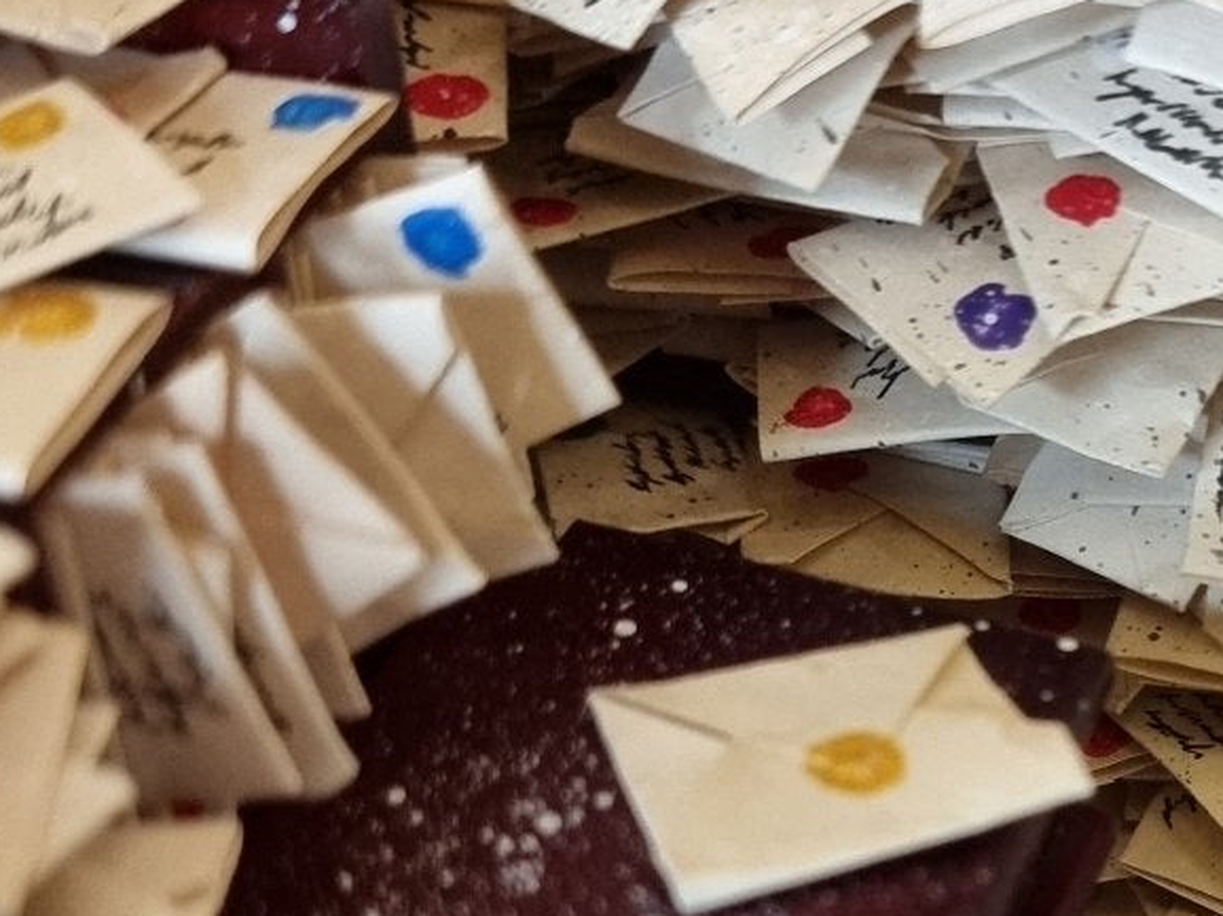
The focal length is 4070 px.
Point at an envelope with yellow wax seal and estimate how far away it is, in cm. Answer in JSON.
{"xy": [828, 764], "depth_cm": 13.5}
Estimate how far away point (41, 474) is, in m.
0.131
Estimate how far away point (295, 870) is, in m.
0.135
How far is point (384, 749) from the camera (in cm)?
13.9
